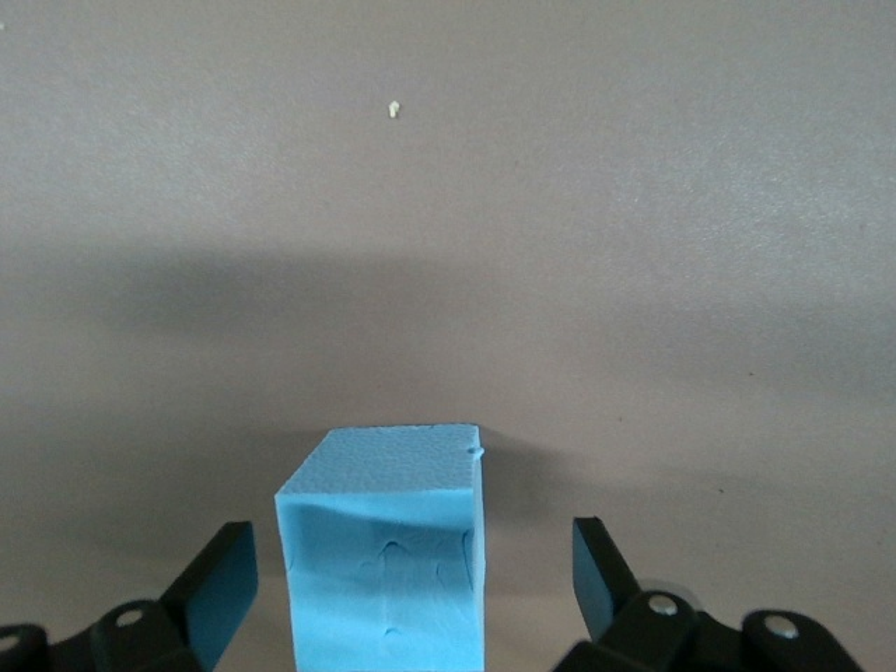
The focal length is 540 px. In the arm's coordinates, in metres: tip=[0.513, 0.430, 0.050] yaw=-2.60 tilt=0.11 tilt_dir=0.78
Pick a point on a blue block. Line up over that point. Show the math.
Blue block: at (381, 562)
Spot straight below the gripper: (415, 535)
Error right in the image: about -0.006 m
Error up in the image: about 0.001 m
Image right, in the arm's axes = (cos(yaw), sin(yaw)) = (cos(-2.60), sin(-2.60)) = (-0.857, -0.516)
Image up, in the arm's axes = (-sin(yaw), cos(yaw)) = (0.516, -0.857)
Move = error right * image right + error up * image up = -0.006 * (-0.857, -0.516) + 0.001 * (0.516, -0.857) = (0.006, 0.002) m
New position = tip + move = (0.513, 0.430) + (0.006, 0.002) = (0.519, 0.432) m
Distance to move = sqrt(0.006^2 + 0.002^2) = 0.006 m
Lined up before moving (within 0.02 m)? 0.006 < 0.02, so yes
